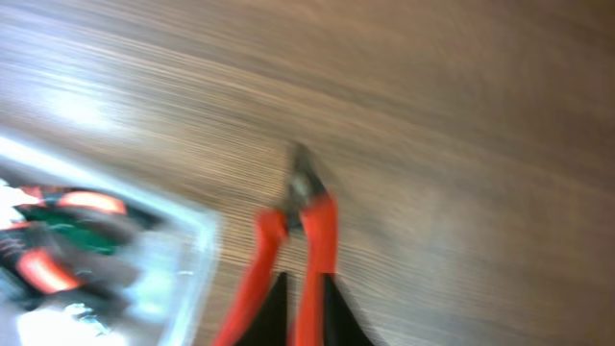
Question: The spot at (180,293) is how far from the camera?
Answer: 10 inches

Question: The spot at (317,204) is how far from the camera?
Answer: 10 inches

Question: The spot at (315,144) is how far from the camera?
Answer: 10 inches

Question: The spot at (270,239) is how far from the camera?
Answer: 10 inches

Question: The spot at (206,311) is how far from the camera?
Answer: 10 inches

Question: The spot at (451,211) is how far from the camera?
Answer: 11 inches

